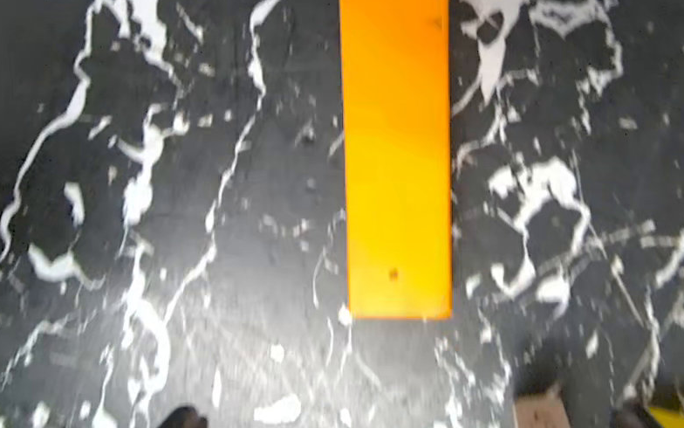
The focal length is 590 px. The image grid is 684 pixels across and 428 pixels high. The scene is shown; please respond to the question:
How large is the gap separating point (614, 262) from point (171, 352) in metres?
0.14

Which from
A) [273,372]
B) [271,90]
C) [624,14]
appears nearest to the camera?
[624,14]

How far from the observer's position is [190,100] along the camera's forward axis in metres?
0.18

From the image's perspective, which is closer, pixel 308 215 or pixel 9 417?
pixel 308 215

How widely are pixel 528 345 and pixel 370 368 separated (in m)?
0.05

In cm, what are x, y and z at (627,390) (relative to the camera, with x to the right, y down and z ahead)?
(8.6, 4.8, 17.9)

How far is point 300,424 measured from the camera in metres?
0.20

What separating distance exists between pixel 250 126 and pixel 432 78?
2.26 inches

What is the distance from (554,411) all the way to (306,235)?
0.285ft

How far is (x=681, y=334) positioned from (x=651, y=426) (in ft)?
0.33

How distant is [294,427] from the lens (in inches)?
7.87

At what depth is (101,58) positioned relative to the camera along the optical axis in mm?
178

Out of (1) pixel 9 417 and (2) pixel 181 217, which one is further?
(1) pixel 9 417

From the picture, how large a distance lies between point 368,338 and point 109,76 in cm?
10.6

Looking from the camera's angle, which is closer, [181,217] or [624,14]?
[624,14]

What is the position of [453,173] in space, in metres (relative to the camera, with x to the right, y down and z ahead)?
(0.033, -0.011, 0.170)

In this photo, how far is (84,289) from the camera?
19.9cm

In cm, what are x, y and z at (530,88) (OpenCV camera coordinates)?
(5.4, -3.3, 15.9)

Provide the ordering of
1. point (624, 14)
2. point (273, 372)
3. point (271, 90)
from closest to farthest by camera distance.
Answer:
point (624, 14) → point (271, 90) → point (273, 372)

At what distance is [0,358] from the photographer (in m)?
0.21

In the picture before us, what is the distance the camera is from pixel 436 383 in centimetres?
18.8

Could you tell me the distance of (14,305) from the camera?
204 millimetres

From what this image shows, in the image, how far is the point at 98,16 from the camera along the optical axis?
6.87 inches
